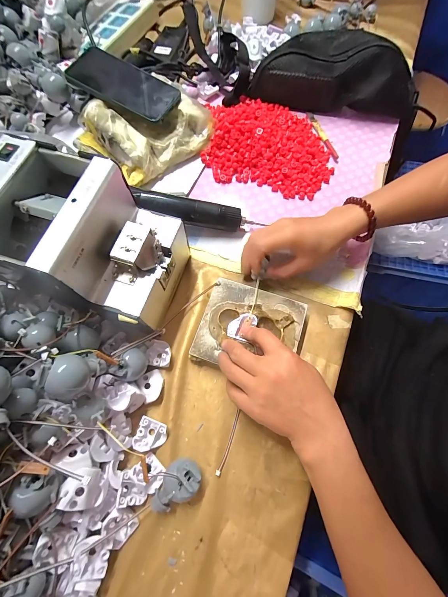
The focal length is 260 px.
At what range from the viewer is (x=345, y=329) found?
0.334m

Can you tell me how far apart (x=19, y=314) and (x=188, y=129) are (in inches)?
14.60

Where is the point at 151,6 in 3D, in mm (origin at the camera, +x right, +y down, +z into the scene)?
(-170, -683, 624)

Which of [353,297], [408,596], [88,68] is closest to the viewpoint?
[408,596]

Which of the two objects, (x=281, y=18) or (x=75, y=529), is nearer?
(x=75, y=529)

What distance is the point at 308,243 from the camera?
296 millimetres

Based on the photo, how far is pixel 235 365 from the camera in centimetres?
25.3

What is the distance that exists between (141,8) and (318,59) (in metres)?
0.459

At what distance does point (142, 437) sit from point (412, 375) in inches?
13.44

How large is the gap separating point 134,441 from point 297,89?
23.68 inches

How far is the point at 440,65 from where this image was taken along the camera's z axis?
1053 mm

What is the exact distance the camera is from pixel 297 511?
0.883 ft

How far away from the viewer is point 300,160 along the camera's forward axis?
1.384 feet

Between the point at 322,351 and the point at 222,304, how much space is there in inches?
5.39

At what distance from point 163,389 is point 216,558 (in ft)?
0.561

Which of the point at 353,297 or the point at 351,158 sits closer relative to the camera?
the point at 353,297

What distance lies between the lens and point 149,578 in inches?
9.92

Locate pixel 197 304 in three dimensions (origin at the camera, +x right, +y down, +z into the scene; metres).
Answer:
(-0.034, 0.008, 0.343)

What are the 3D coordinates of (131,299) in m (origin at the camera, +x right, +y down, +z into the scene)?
(-0.096, 0.001, 0.271)

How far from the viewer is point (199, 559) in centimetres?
25.3

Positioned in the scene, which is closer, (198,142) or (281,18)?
(198,142)

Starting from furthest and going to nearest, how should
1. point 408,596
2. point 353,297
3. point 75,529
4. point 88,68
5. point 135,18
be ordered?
point 135,18 → point 88,68 → point 353,297 → point 75,529 → point 408,596

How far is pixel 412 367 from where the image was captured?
34.7 cm
